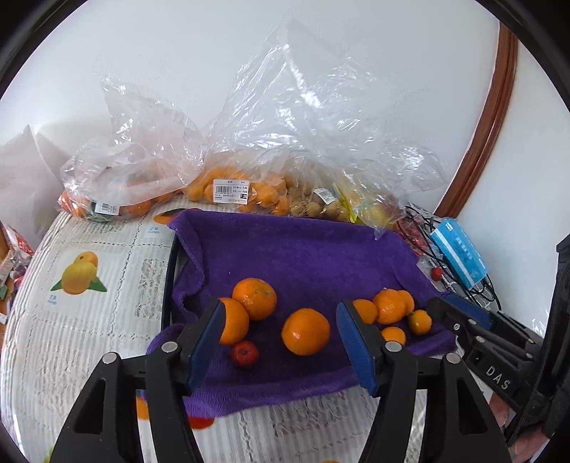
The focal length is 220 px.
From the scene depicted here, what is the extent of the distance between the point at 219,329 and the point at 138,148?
0.674 ft

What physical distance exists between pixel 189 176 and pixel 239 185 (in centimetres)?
12.6

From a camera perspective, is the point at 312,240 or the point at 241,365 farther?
the point at 312,240

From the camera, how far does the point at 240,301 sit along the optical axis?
189 mm

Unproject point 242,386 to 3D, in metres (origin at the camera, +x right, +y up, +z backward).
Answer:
(-0.027, -0.100, -0.132)

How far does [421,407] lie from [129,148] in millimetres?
440

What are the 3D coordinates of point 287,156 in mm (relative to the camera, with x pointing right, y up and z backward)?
(9, 123, -279)

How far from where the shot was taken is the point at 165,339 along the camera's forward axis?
0.138 meters

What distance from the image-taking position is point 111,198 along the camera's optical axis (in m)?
0.211

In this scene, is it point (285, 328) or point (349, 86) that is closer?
point (285, 328)

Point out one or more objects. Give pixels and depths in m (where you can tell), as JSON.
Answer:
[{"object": "small red fruit", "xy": [244, 353], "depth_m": 0.162}, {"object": "fruit-print tablecloth", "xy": [89, 285]}, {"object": "purple towel", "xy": [303, 249], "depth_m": 0.301}]

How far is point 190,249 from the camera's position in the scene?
222mm

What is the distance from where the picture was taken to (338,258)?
309 mm

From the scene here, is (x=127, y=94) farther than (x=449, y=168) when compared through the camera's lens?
No

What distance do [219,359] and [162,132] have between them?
22.5 centimetres

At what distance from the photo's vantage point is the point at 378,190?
10.06 inches

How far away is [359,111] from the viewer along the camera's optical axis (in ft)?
1.189

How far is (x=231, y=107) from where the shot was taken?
0.198 m
